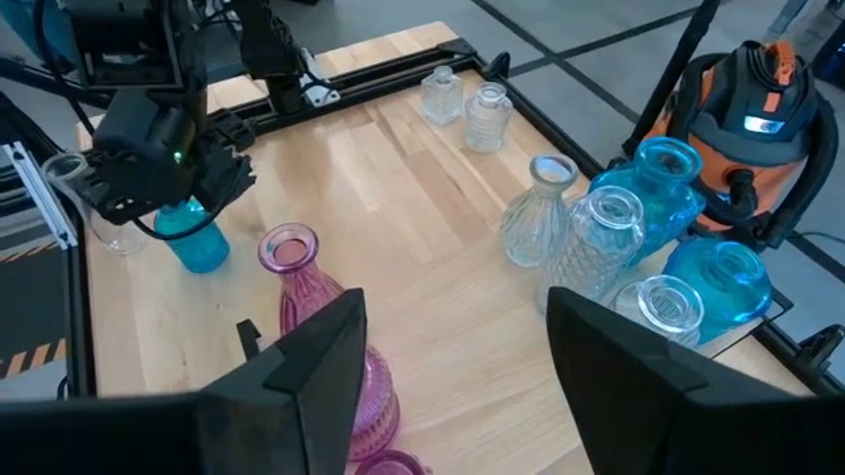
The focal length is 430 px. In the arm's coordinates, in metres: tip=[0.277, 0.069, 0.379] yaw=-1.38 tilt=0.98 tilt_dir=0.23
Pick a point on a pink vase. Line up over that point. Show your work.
Pink vase: at (288, 246)
Where the gripper would land: (452, 459)
Gap right in the image ≈ -0.093 m
Gap up in the image ≈ 0.092 m
Image right, in the arm's axes = (cos(yaw), sin(yaw)) = (cos(-1.38), sin(-1.38)) = (0.190, -0.982)
Image up, in the arm's axes = (-sin(yaw), cos(yaw)) = (0.982, 0.190)
Move = gap right × image right + gap up × image up = -0.093 × (0.190, -0.982) + 0.092 × (0.982, 0.190) = (0.073, 0.109) m
Target = tip + move = (0.277, 0.069) + (0.073, 0.109) = (0.350, 0.178) m
Distance to move = √(0.073² + 0.109²) = 0.131 m
Lined up before the move (within 0.02 m)? 0.131 ≥ 0.02, so no
